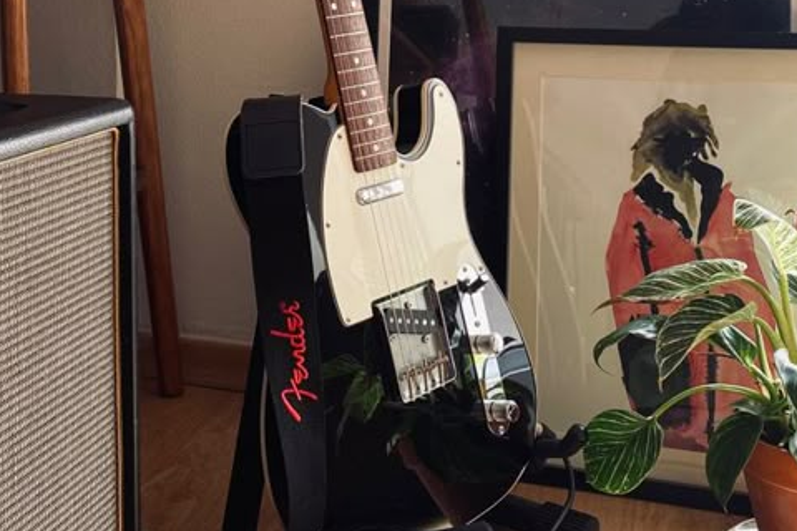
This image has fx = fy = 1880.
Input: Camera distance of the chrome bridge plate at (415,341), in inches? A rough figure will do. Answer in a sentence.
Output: Looking through the camera, the chrome bridge plate at (415,341) is about 67 in away.
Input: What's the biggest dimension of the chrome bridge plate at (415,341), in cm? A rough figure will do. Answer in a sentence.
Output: The overall length of the chrome bridge plate at (415,341) works out to 10 cm.
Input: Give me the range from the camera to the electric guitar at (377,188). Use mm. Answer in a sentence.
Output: The camera sees the electric guitar at (377,188) at a depth of 1725 mm.
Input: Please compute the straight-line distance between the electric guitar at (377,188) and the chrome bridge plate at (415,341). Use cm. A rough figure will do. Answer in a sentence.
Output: A string stretched from the electric guitar at (377,188) to the chrome bridge plate at (415,341) would measure 14 cm.
